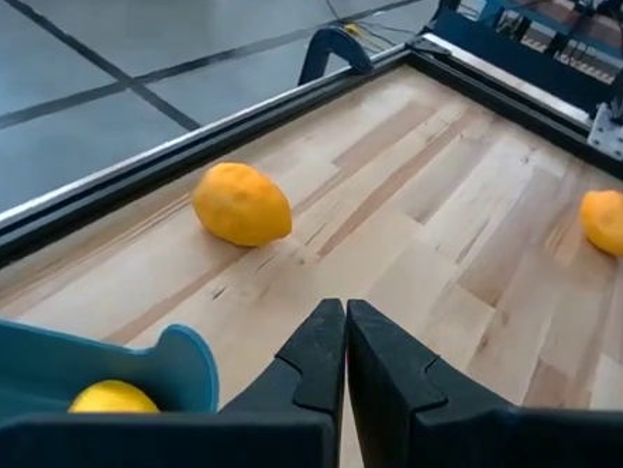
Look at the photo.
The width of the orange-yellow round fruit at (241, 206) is 7.4 cm.
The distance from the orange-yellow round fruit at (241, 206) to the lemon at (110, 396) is 15.8 cm.
